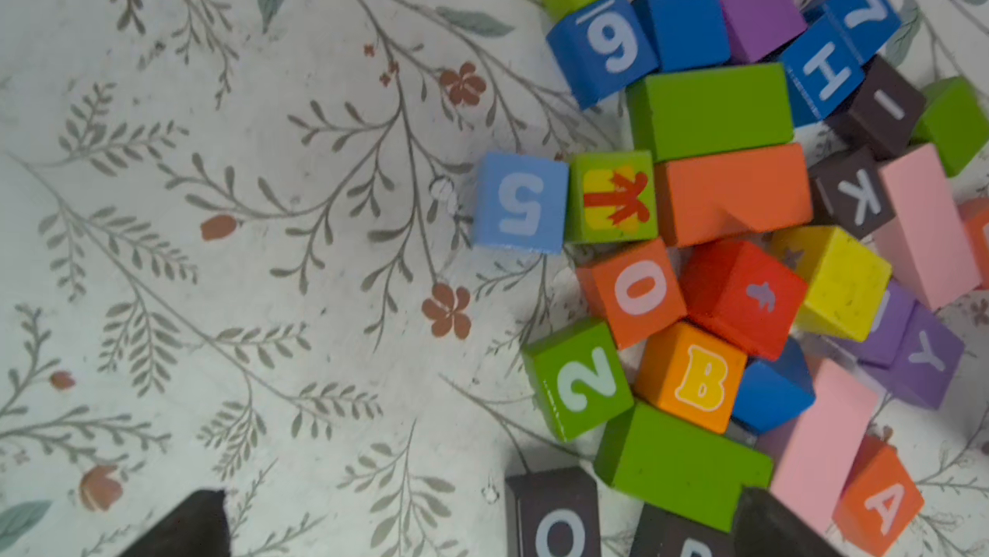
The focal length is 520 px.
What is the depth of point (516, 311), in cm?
18.9
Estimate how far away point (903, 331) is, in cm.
20.6
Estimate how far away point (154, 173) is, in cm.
16.3
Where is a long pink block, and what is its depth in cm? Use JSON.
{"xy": [925, 242], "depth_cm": 21.2}
